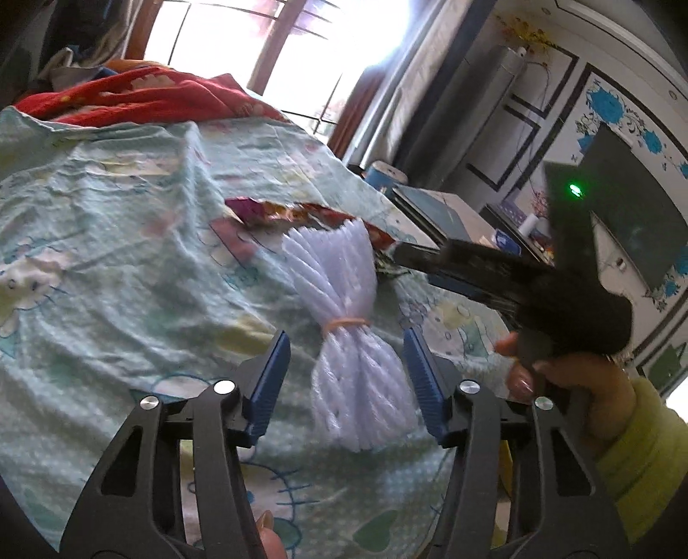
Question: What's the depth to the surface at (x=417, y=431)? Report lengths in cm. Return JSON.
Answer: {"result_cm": 14.4}

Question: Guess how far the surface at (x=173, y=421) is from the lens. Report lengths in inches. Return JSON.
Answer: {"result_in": 2.4}

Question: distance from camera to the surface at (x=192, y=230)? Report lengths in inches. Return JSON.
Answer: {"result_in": 6.8}

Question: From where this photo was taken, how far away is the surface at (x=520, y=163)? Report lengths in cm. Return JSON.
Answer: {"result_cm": 185.5}

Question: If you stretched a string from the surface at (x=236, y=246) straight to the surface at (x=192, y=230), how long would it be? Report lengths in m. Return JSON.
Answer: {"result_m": 0.037}

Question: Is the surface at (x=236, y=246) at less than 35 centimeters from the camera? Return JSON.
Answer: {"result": true}

